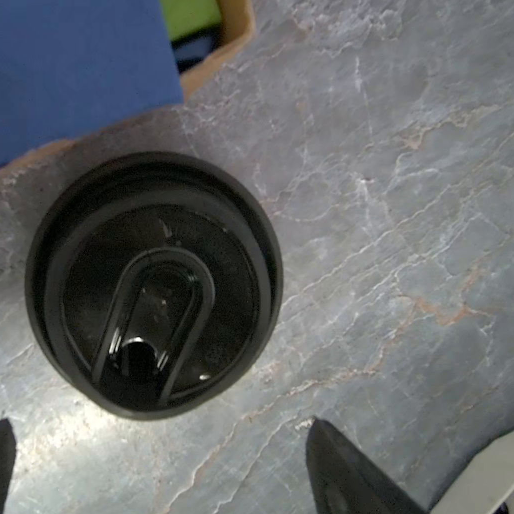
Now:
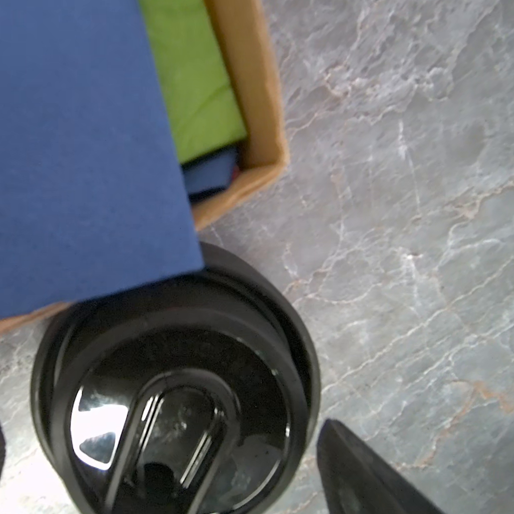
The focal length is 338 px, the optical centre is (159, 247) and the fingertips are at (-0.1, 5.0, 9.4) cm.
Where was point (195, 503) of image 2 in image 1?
[173, 373]
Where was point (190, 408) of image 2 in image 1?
[170, 288]
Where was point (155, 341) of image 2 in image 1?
[139, 219]
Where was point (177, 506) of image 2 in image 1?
[157, 382]
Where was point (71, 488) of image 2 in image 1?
[64, 358]
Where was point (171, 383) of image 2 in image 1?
[154, 260]
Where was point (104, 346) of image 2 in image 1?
[93, 224]
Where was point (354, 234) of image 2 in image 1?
[316, 158]
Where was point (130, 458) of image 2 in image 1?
[116, 333]
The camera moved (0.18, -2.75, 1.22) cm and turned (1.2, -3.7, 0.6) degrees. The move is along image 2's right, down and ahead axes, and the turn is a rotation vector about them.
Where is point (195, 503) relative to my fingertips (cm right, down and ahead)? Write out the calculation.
Match in image 1: (173, 373)
Lens distortion: small
Corrected for the turn = (173, 373) rotated by (-1.2, 3.7, -0.6) degrees = (197, 382)
Parallax in y = 382 - 503 = -121 px
Pixels from centre = 382 - 247 = 135 px
Depth = (focal length × move down - pixels from centre × move ahead) / parallax = (338 × (-2.75) - 135 × 1.22) / (-121) = (-929.5 - 164.7) / (-121) = -1094.2 / (-121) = 9.0 cm
Right of the camera ≈ 1.0 cm
Down from the camera ≈ 6.4 cm
From the fingertips = (right, down, depth) - fingertips = (1.0, 6.4, 9.0) - (-0.1, 5.0, 9.4) = (1.1, 1.4, -0.4) cm
Between the fingers? maybe
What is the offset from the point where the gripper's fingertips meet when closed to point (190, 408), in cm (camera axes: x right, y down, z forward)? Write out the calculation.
Match in image 1: (170, 288)
Lens distortion: small
Corrected for the turn = (170, 288) rotated by (-1.2, 3.7, -0.6) degrees = (192, 295)
Parallax in y = 295 - 408 = -113 px
Pixels from centre = 295 - 247 = 48 px
Depth = (focal length × move down - pixels from centre × move ahead) / parallax = (338 × (-2.75) - 48 × 1.22) / (-113) = (-929.5 - 58.56) / (-113) = -988.06 / (-113) = 8.7 cm
Right of the camera ≈ 0.8 cm
Down from the camera ≈ 3.9 cm
From the fingertips = (right, down, depth) - fingertips = (0.8, 3.9, 8.7) - (-0.1, 5.0, 9.4) = (0.9, -1.1, -0.7) cm
Between the fingers? maybe
